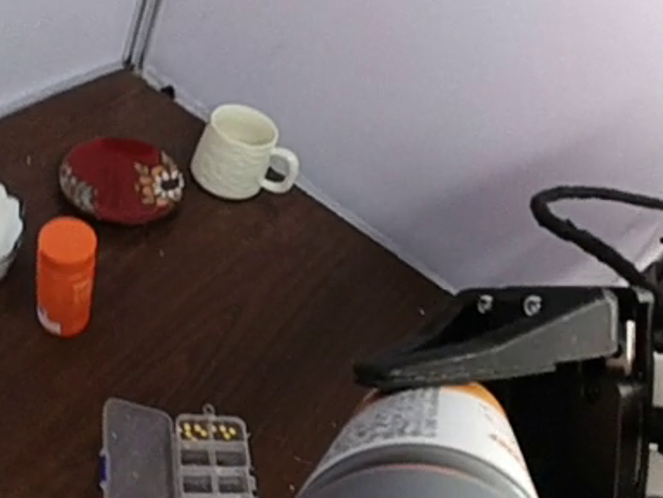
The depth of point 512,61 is 670 millimeters.
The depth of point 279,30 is 799 millimeters.
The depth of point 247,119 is 755 millimeters.
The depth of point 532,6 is 627 millimeters.
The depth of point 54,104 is 745 millimeters.
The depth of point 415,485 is 78 millimeters.
